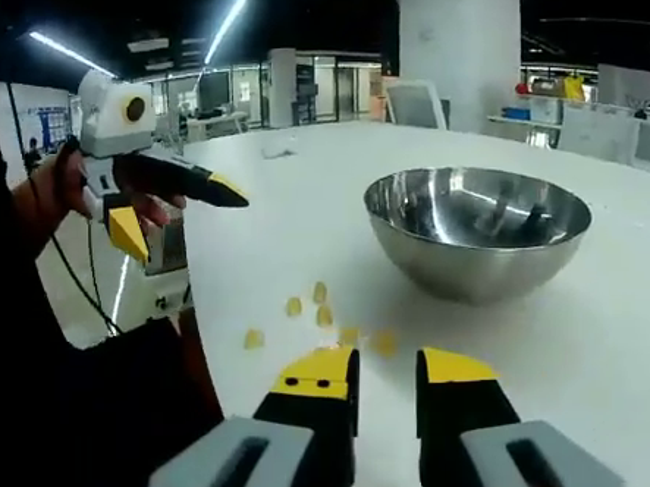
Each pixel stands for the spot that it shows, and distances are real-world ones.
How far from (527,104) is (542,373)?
2890mm

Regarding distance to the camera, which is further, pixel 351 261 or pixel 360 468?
pixel 351 261

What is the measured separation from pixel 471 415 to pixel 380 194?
23.2 cm

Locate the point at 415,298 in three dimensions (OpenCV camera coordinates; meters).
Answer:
(0.078, 0.049, 0.260)

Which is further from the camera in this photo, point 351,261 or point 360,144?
point 360,144

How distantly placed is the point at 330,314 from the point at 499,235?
6.68 inches

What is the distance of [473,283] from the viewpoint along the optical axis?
0.180 meters

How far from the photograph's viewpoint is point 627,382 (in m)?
0.119

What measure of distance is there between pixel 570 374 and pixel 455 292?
4.17 inches

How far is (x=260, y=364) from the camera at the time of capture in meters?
0.210

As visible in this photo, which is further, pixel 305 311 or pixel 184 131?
pixel 184 131

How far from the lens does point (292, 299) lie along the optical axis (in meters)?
0.278

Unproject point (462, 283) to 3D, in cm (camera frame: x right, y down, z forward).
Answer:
(8.8, 2.8, 18.5)

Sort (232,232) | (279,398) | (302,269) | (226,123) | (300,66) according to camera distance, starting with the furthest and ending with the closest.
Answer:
(300,66)
(226,123)
(232,232)
(302,269)
(279,398)

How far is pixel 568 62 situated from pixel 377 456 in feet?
24.957

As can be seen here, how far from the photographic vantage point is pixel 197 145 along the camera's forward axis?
138.0 centimetres

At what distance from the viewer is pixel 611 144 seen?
1027 mm

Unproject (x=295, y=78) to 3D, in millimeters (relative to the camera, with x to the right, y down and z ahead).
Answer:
(-780, -3569, 6127)

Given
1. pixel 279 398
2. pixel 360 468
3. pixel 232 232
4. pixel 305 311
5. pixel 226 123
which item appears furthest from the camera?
pixel 226 123

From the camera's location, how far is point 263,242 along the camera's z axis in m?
0.389

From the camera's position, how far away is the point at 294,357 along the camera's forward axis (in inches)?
8.48

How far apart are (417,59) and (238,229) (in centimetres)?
336.5

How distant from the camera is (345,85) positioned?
19.543ft
